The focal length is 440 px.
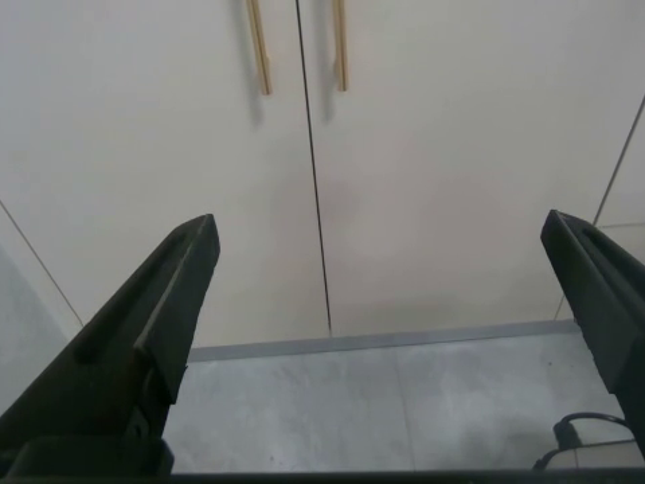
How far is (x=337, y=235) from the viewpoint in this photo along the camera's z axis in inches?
24.83

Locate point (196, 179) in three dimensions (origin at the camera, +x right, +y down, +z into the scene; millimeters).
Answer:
(-155, -78, 563)

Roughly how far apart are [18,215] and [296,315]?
0.407 m

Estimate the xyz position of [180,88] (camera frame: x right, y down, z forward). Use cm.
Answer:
(-15.2, -16.7, 49.0)

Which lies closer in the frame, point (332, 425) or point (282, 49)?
point (282, 49)

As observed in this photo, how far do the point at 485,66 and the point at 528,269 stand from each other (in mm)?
355

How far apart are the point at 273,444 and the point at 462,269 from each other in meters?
0.433

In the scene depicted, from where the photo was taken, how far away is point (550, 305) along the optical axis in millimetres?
753

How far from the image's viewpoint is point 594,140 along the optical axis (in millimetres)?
546

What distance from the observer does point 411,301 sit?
2.389 feet

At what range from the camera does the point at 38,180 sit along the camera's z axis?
0.555m

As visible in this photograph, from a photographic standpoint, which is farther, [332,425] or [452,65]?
[332,425]

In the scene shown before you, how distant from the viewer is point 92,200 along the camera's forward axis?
0.576 meters

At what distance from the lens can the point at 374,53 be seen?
1.543 feet

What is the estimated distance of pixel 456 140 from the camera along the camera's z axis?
54.1 centimetres

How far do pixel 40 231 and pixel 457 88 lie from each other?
56.0 centimetres
